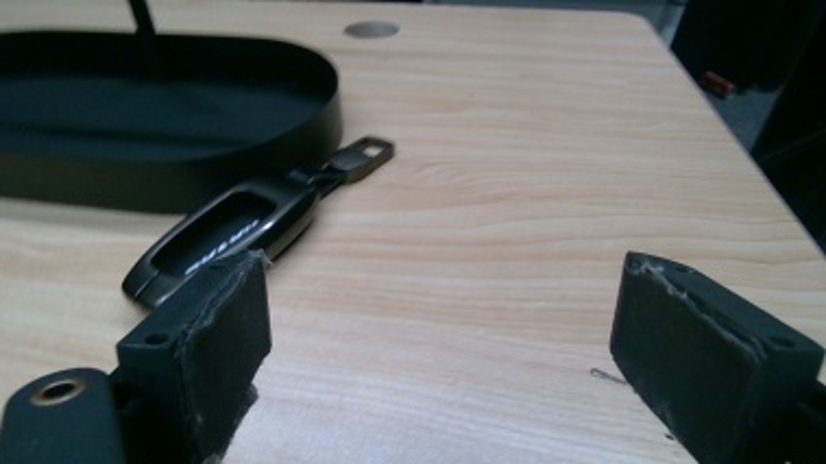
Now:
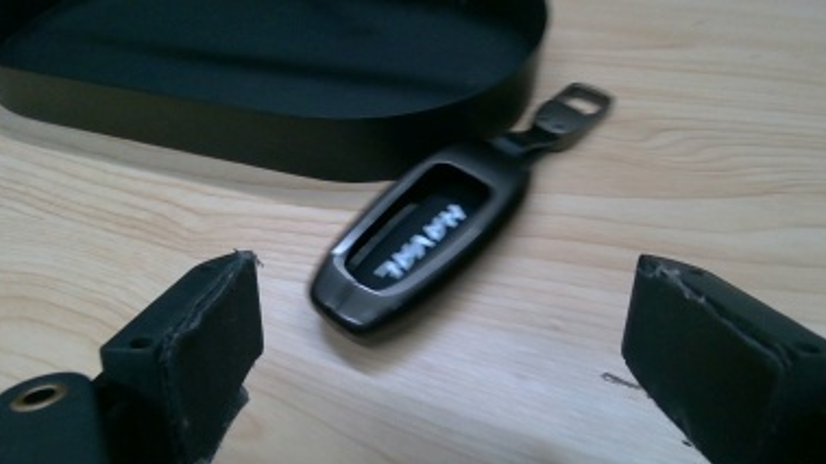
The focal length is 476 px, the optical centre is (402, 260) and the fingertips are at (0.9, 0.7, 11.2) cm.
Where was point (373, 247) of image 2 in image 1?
[184, 252]
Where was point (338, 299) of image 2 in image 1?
[145, 288]
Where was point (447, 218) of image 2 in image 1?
[247, 229]
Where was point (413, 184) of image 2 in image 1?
[215, 205]
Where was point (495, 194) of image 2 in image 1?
[280, 207]
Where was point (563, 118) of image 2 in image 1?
[351, 158]
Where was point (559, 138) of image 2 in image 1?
[346, 172]
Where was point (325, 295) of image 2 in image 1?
[135, 287]
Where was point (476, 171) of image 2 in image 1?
[267, 193]
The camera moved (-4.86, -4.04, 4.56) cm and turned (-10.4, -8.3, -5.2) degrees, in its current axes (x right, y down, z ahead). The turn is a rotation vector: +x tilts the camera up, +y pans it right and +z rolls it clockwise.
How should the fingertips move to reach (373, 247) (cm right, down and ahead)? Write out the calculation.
Match in image 1: (184, 252)
Lens distortion: small
Corrected for the turn = (184, 252) rotated by (10.4, 8.3, 5.2) degrees = (264, 151)
Shift in x = 264 - 373 = -109 px
Pixels from centre = 264 - 402 = -138 px
Depth = (focal length * move right - pixels from centre * move ahead) / shift = (476 * (-4.86) - (-138) * 4.56) / (-109) = (-2313.36 - (-629.28)) / (-109) = -1684.08 / (-109) = 15.5 cm
Right of the camera = (x - centre x) * depth / focal length = (373 - 402) * 15.5 / 476 = -0.9 cm
Down from the camera = (y - centre y) * depth / focal length = (247 - 260) * 15.5 / 476 = -0.4 cm
From the fingertips = (right, down, depth) - fingertips = (-0.9, -0.4, 15.5) - (0.9, 0.7, 11.2) = (-1.8, -1.1, 4.3) cm
Between the fingers? no
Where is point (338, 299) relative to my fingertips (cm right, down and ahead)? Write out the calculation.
Match in image 1: (145, 288)
Lens distortion: small
Corrected for the turn = (145, 288) rotated by (10.4, 8.3, 5.2) degrees = (229, 183)
Shift in y = 183 - 299 = -116 px
Pixels from centre = 183 - 260 = -77 px
Depth = (focal length * move down - pixels from centre * move ahead) / shift = (476 * (-4.04) - (-77) * 4.56) / (-116) = (-1923.04 - (-351.12)) / (-116) = -1571.92 / (-116) = 13.6 cm
Right of the camera = (x - centre x) * depth / focal length = (338 - 402) * 13.6 / 476 = -1.8 cm
Down from the camera = (y - centre y) * depth / focal length = (299 - 260) * 13.6 / 476 = 1.1 cm
From the fingertips = (right, down, depth) - fingertips = (-1.8, 1.1, 13.6) - (0.9, 0.7, 11.2) = (-2.7, 0.4, 2.4) cm
Between the fingers? no
